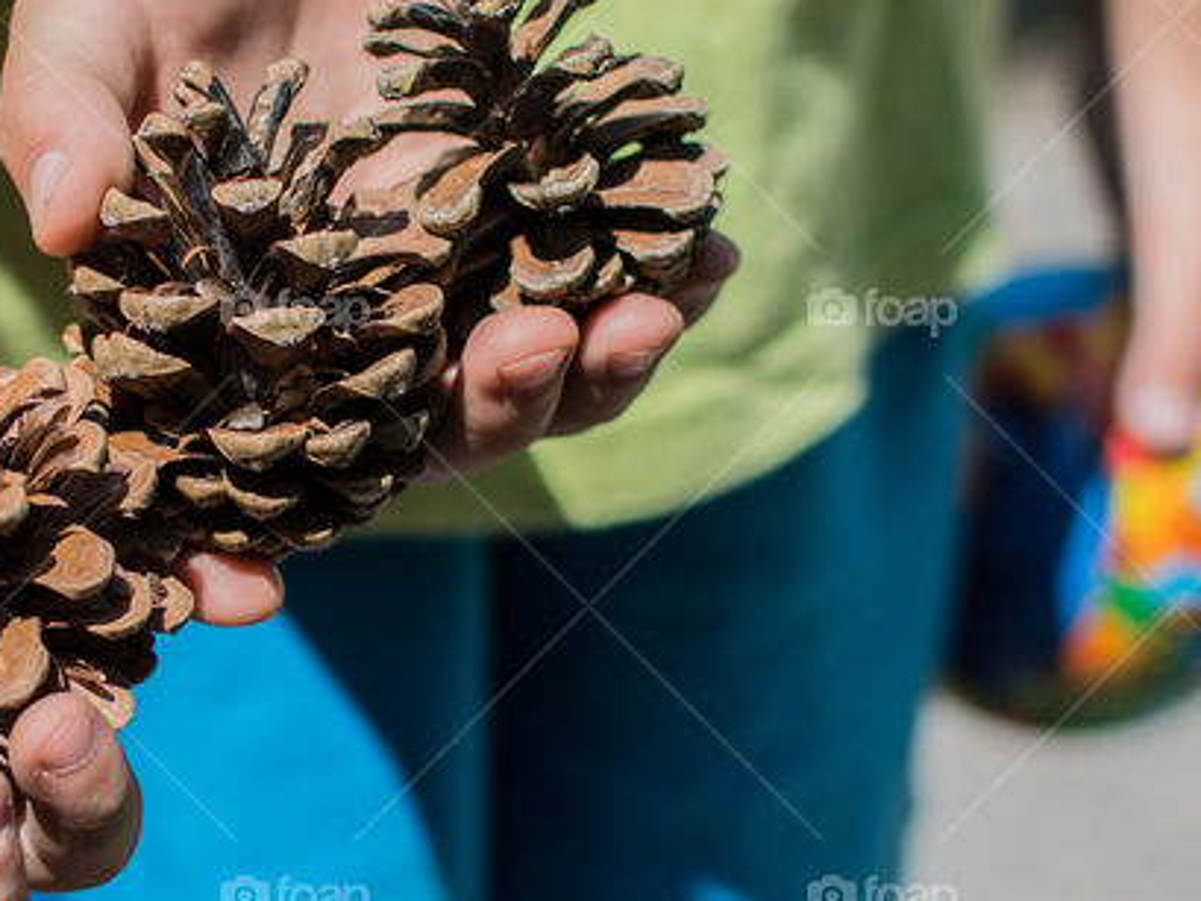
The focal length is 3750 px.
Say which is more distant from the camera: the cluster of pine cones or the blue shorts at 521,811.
the blue shorts
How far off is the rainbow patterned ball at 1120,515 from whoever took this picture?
86.4cm
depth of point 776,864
75.9cm
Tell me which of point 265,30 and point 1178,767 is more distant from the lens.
point 1178,767
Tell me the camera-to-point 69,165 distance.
57.1cm
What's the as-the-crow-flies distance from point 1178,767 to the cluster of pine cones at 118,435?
63.5cm
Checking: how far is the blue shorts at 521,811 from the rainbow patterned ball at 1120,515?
18.8cm
